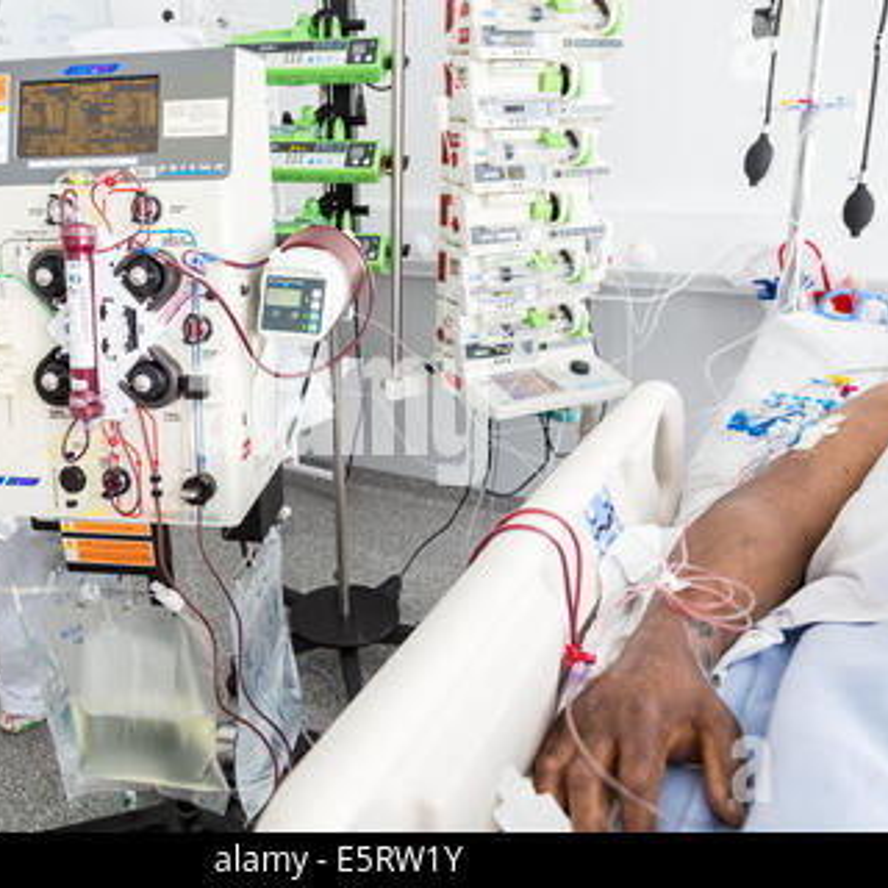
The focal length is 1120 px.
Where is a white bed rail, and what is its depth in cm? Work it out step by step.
Location: (487, 656)
Edges: (348, 828), (681, 400)
Apparent size = √((681 - 348)² + (828 - 400)²) = 542 px
Actual size ≈ 50.0 cm
Distance from the camera = focal length · actual size / apparent size = 1120 · 50.0 / 542 = 103.3 cm
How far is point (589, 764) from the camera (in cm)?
104.6
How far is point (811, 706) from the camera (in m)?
1.044
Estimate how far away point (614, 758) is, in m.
1.062
